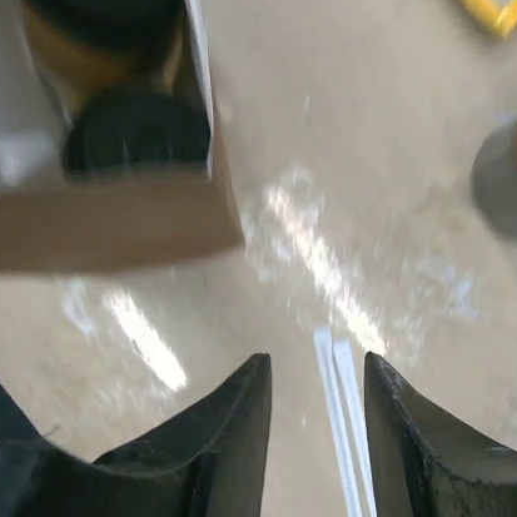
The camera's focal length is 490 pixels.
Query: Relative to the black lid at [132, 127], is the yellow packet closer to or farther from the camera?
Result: farther
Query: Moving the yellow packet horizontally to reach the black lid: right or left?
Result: left
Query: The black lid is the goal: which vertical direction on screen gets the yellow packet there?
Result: down
